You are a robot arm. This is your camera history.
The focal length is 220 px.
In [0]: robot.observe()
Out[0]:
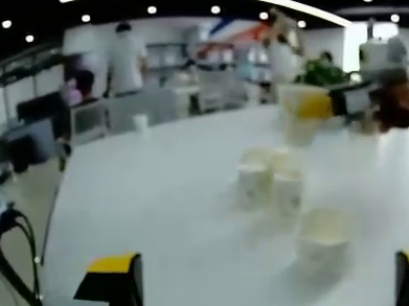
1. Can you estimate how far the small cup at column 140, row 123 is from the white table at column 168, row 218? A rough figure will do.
676 mm
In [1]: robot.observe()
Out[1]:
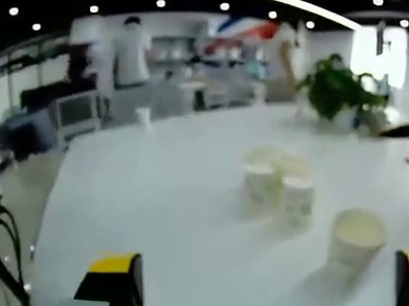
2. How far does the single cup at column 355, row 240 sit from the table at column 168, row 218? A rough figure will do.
316 mm
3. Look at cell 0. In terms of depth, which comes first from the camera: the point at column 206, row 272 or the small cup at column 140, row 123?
the point at column 206, row 272
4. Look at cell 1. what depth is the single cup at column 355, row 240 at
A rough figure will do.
182 mm
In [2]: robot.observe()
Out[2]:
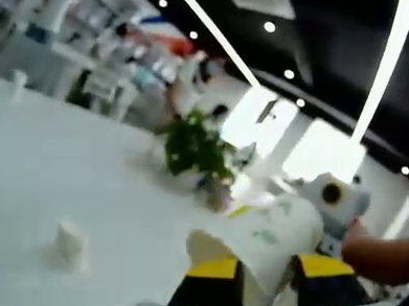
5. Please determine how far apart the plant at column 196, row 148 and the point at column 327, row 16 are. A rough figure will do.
2566 mm
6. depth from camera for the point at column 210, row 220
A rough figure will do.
854 mm
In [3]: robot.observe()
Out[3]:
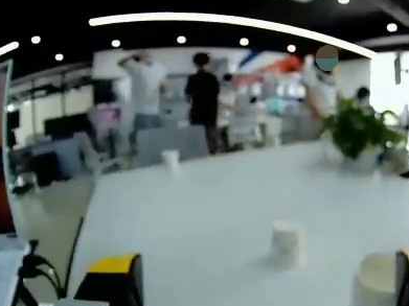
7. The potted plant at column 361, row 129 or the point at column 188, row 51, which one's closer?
the potted plant at column 361, row 129
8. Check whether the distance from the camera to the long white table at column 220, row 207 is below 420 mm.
no
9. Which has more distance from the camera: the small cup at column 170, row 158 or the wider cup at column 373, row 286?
the small cup
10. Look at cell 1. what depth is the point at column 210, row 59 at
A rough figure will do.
5172 mm
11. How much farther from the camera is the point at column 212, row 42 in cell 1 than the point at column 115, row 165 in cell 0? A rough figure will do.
4361 mm
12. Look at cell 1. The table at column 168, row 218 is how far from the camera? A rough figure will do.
401 mm
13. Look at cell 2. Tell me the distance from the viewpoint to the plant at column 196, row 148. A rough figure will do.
863 mm
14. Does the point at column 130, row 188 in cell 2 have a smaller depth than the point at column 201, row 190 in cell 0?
no
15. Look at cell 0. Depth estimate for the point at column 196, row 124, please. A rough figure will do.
1120 mm
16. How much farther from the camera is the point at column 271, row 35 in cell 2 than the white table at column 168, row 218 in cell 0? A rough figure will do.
3127 mm
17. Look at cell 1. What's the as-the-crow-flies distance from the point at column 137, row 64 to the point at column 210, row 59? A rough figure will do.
3338 mm
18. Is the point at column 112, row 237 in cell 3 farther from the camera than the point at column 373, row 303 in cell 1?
yes
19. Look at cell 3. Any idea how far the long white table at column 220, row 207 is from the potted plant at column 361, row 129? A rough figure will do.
602 mm
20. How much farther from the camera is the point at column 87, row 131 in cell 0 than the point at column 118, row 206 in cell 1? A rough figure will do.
1550 mm
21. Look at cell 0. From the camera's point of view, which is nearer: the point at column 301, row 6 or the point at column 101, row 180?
the point at column 101, row 180
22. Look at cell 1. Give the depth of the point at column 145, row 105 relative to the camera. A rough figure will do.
1365 mm
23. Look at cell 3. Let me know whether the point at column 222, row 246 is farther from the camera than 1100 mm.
no
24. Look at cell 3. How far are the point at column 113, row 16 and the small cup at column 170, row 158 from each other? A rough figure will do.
3164 mm
